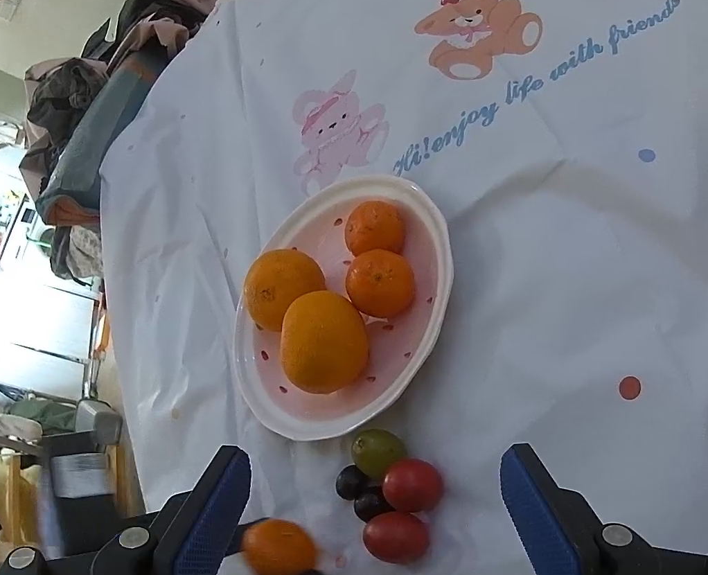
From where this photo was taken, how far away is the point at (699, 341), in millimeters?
148 mm
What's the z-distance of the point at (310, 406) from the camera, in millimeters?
289 mm
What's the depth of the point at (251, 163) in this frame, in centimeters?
46.6 cm
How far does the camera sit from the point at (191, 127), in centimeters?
60.4 cm
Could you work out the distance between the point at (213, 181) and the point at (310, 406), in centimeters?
33.9 cm
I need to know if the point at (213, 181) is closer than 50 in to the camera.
yes
